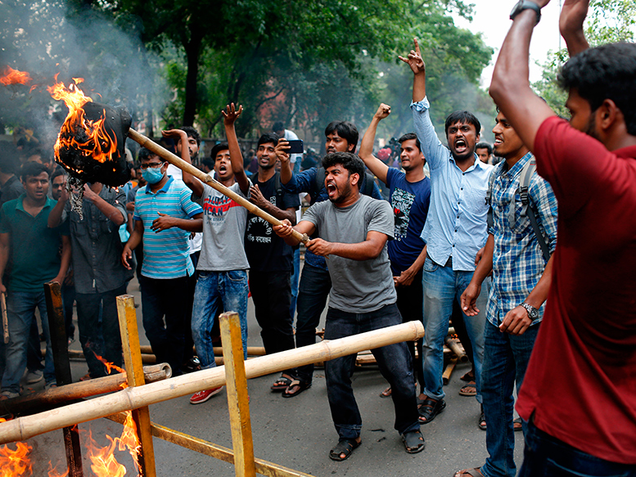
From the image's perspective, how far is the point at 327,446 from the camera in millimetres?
3781

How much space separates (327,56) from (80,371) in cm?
1284

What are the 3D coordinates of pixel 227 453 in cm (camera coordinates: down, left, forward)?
(103, 43, 234)

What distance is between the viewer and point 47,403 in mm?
2467

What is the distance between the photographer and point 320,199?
4.83 m

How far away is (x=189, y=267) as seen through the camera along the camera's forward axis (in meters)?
4.97

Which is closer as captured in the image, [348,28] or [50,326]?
[50,326]

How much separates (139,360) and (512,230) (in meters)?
2.16

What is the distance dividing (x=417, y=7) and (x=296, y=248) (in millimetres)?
22551

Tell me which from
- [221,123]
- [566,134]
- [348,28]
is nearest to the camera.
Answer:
[566,134]

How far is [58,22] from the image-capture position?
10140 mm

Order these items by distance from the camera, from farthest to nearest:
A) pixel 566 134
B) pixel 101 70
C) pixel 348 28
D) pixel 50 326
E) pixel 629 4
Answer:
pixel 348 28, pixel 101 70, pixel 629 4, pixel 50 326, pixel 566 134

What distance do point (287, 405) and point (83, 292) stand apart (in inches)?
88.5

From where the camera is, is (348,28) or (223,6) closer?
(223,6)

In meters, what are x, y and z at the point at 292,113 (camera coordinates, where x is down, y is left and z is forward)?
(-6.94, 1.40, 27.12)

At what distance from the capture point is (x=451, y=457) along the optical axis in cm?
355

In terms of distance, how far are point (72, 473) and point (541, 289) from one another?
279 cm

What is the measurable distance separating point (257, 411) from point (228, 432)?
1.28ft

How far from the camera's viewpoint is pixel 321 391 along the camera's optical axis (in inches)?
186

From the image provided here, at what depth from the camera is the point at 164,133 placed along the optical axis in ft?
14.7

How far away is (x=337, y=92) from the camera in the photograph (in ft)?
90.3

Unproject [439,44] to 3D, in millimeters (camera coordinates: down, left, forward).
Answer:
(-11795, -7419, 29792)

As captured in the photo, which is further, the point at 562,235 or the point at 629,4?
the point at 629,4
